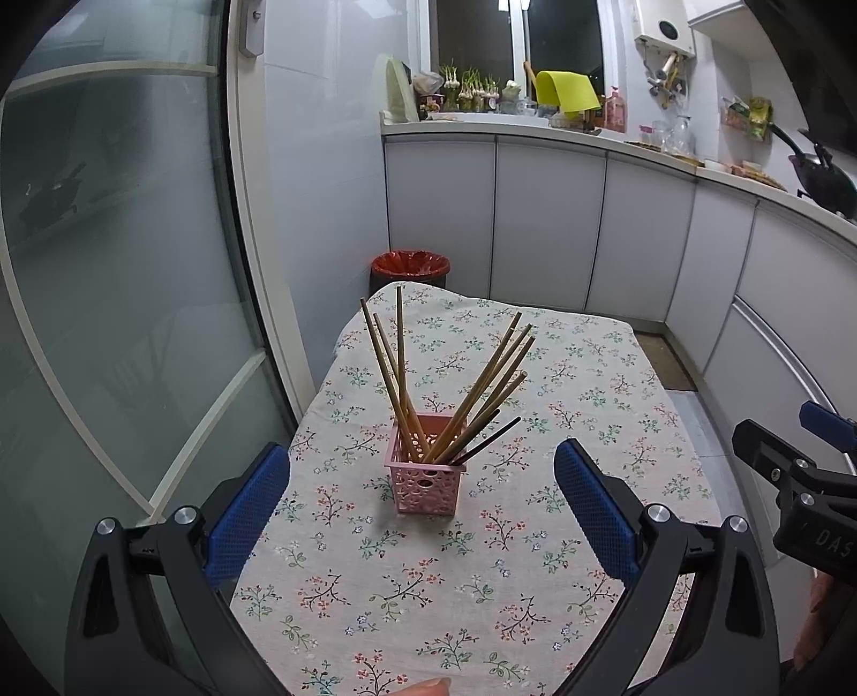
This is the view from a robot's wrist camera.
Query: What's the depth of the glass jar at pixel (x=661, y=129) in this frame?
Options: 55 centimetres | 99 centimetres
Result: 99 centimetres
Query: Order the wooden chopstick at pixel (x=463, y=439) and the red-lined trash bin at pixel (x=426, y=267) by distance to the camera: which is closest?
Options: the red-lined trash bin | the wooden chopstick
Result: the wooden chopstick
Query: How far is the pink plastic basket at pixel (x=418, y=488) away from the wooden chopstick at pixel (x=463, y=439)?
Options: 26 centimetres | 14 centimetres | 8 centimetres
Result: 8 centimetres
